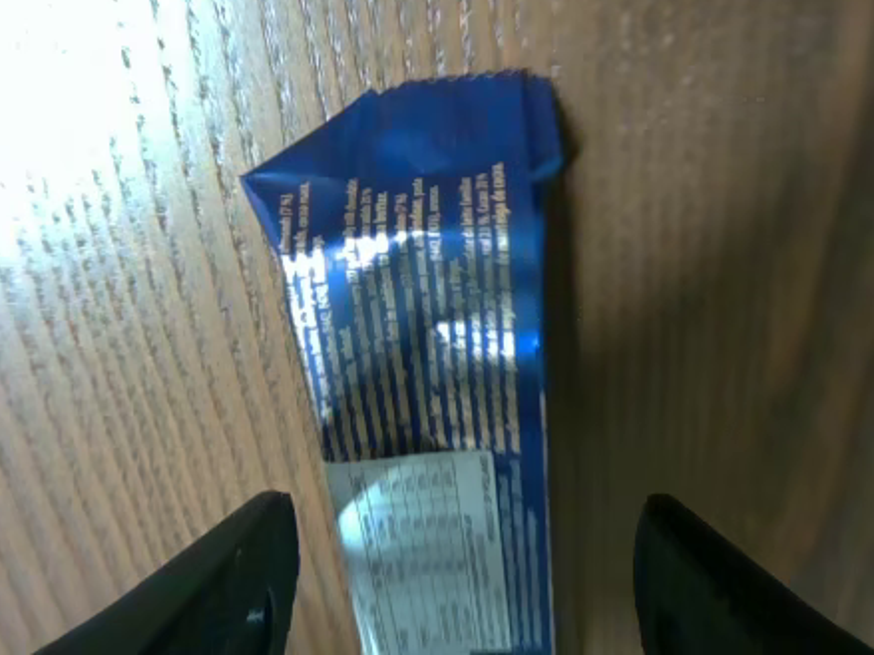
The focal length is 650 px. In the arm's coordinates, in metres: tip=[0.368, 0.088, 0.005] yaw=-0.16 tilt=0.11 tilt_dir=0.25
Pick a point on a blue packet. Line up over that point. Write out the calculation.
Blue packet: pixel (397, 204)
Spot straight below the gripper: (454, 526)
Gap right in the picture ≈ -0.007 m
Gap up in the picture ≈ 0.048 m
Picture right, in the arm's axes = (cos(yaw), sin(yaw)) = (cos(-0.16), sin(-0.16)) = (0.987, -0.159)
Picture up, in the arm's axes = (-sin(yaw), cos(yaw)) = (0.159, 0.987)
Move = gap right × picture right + gap up × picture up = -0.007 × (0.987, -0.159) + 0.048 × (0.159, 0.987) = (0.001, 0.048) m
Target = tip + move = (0.368, 0.088) + (0.001, 0.048) = (0.369, 0.136) m
Length of the move = √(0.001² + 0.048²) = 0.048 m
Lined up before moving (within 0.02 m)? 0.048 ≥ 0.02, so no
